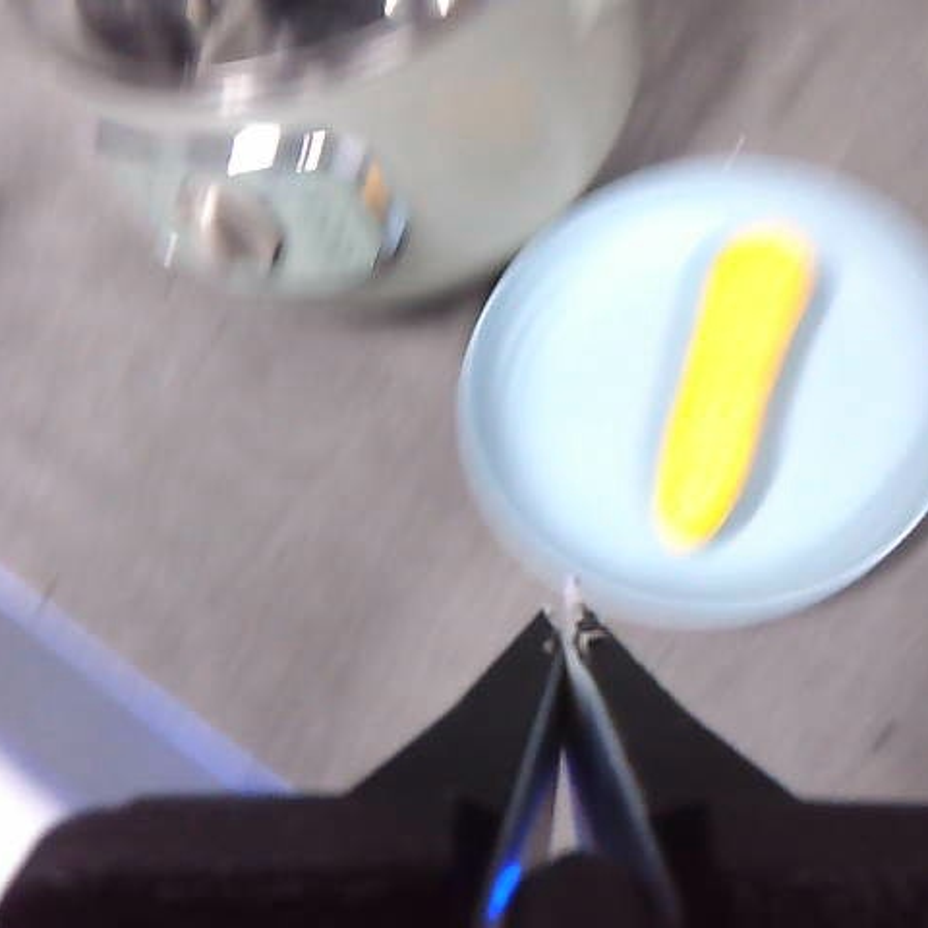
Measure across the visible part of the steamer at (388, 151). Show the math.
Real size ≈ 20.7 cm
Edges: (97, 151), (608, 151)
Size in the image = 608 - 97 = 511 px
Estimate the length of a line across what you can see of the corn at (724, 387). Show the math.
Real size ≈ 3.6 cm
Edges: (681, 372), (768, 403)
Size in the image = √((768 - 681)² + (403 - 372)²) = 92 px
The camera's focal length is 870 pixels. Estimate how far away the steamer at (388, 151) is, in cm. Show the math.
Depth = focal length × real size / size in the image = 870 × 20.7 / 511 = 35.2 cm
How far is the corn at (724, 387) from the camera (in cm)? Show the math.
Depth = focal length × real size / size in the image = 870 × 3.6 / 92 = 34.0 cm
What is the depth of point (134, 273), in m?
0.454
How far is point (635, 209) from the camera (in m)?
0.397
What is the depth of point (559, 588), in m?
0.345
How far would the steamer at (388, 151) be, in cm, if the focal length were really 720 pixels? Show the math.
Depth = focal length × real size / size in the image = 720 × 20.7 / 511 = 29.2 cm
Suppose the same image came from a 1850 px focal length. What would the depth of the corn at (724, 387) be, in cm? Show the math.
Depth = focal length × real size / size in the image = 1850 × 3.6 / 92 = 72.4 cm
